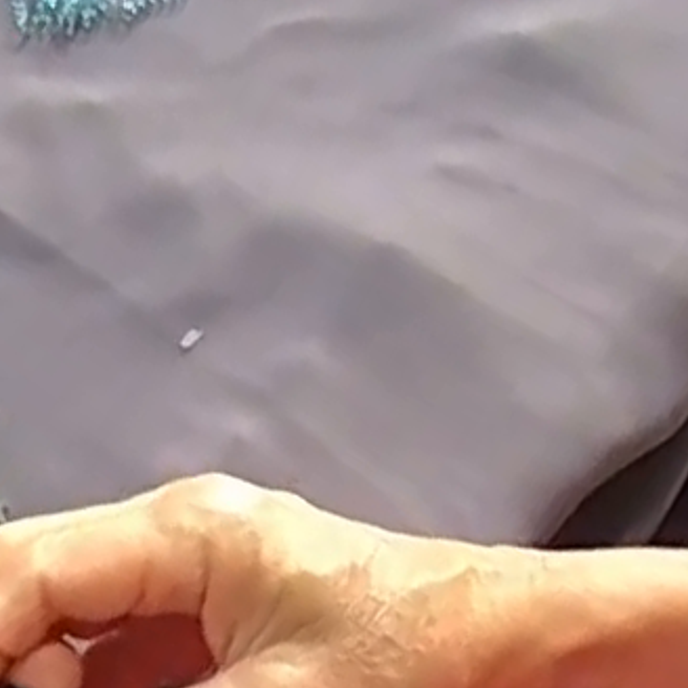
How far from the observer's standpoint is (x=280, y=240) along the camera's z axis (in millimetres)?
401

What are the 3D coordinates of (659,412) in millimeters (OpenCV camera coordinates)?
(95, 20, 409)

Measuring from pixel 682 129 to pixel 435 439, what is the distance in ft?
0.49

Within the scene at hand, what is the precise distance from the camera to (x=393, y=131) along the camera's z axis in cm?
43.1

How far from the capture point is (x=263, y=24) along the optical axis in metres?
0.45

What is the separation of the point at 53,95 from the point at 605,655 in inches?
9.83

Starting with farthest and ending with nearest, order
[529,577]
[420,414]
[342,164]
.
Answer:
[342,164]
[420,414]
[529,577]

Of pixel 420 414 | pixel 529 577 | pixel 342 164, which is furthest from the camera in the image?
pixel 342 164

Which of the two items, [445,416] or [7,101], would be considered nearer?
[445,416]

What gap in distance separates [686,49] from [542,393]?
0.15 m

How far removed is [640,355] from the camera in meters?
0.41

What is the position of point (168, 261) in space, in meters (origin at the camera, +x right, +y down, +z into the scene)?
(-0.054, -0.025, 0.398)

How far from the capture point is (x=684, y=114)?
0.44m

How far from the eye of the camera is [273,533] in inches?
10.85

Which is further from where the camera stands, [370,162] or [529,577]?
[370,162]

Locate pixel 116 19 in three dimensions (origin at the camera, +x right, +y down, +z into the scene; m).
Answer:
(-0.079, -0.113, 0.447)

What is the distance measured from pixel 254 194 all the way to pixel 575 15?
0.430 ft

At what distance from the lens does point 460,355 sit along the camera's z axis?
1.260 feet

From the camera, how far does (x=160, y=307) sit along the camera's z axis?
391 millimetres

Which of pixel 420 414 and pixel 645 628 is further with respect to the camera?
pixel 420 414

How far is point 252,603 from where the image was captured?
0.27m

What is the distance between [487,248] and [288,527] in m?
0.15

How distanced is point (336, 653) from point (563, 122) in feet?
0.74
